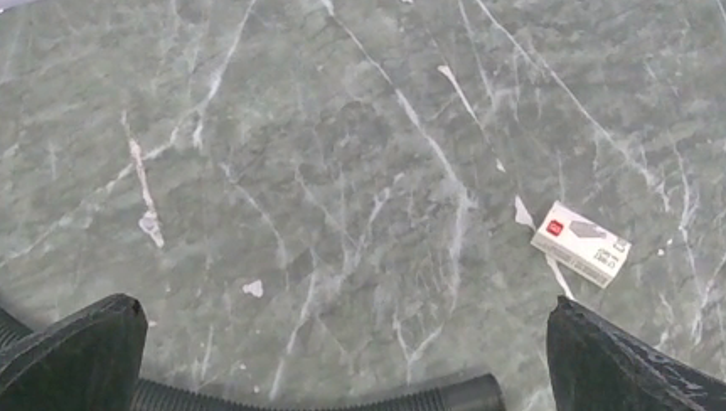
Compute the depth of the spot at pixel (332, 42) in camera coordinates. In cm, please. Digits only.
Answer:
52.9
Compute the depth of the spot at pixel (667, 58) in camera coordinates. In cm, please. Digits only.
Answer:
53.4
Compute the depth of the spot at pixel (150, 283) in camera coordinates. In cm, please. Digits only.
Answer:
44.5
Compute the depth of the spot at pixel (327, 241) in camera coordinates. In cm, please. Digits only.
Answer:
46.2
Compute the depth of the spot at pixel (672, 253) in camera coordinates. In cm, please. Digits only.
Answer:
46.5
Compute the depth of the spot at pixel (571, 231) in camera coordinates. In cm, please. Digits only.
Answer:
44.7
